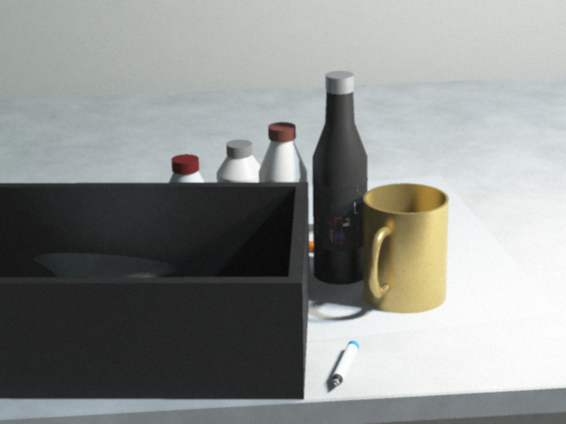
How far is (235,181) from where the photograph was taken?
1698 millimetres

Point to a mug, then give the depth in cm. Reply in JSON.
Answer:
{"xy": [405, 247], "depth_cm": 151.8}

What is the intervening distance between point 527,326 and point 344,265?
8.45 inches

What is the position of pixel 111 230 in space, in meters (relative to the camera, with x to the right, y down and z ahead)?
(-0.186, 0.020, 1.591)

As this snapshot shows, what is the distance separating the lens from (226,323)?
135.3cm

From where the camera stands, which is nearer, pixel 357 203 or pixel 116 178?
pixel 357 203

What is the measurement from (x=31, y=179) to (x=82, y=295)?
24.74 inches

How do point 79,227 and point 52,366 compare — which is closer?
point 52,366

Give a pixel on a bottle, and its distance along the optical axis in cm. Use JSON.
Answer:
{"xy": [339, 187], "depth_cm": 157.4}

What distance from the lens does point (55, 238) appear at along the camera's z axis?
159.7 cm

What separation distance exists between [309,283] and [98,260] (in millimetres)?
284

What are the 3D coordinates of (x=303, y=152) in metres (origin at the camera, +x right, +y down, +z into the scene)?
(0.029, -0.081, 2.023)

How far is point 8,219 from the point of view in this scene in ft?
5.219

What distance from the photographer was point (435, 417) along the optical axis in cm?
139.6

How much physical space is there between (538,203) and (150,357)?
65.7 centimetres

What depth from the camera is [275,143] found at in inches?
62.54

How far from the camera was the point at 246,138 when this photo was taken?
6.834 feet

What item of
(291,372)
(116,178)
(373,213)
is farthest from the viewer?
(116,178)

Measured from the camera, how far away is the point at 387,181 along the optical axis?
191.4 cm
